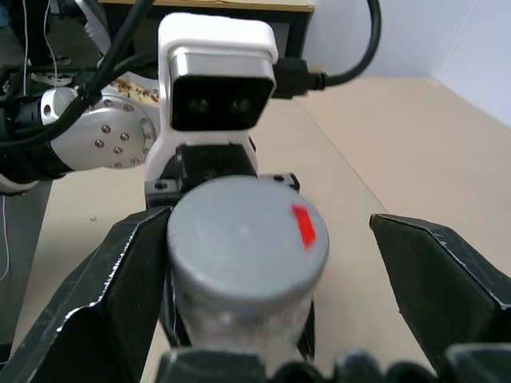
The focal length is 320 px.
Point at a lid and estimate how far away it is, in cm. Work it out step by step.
Pixel: (243, 238)
Opposite edges: (168, 236), (327, 251)
Size in pixels = sqrt((327 - 168)**2 + (251 - 236)**2) = 160 px
True size ~ 4.6 cm
Depth = focal length * true size / size in pixels = 320 * 4.6 / 160 = 9.2 cm
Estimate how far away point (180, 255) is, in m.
0.085
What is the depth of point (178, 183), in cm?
14.8
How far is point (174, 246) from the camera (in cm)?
8.8
